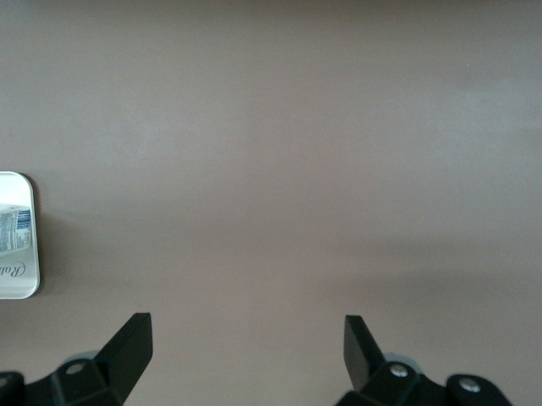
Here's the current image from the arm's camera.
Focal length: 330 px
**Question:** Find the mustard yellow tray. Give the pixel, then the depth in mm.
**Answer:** I can't spot any mustard yellow tray.

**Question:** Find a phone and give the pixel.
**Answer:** There isn't a phone in this view.

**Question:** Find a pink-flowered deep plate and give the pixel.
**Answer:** I can't find the pink-flowered deep plate in this picture.

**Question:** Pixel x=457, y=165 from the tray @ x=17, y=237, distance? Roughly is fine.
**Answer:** Approximately 731 millimetres.

